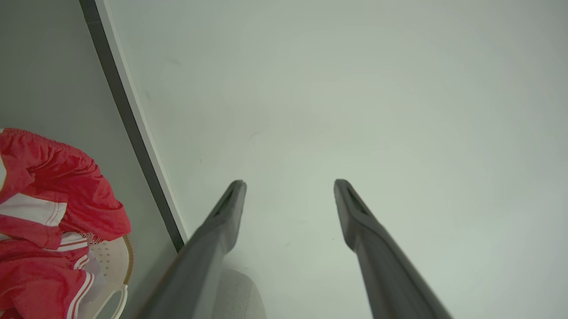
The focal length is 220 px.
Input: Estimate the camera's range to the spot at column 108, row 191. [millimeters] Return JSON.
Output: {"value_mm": 381}
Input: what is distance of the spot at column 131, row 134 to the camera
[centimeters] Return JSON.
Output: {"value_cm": 62.1}
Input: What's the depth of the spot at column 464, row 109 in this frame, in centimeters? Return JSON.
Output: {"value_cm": 54.8}
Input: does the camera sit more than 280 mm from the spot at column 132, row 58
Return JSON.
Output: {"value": true}
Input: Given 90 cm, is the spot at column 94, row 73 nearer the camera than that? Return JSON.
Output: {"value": true}
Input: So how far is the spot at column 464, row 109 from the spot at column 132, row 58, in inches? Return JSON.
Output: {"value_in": 34.2}
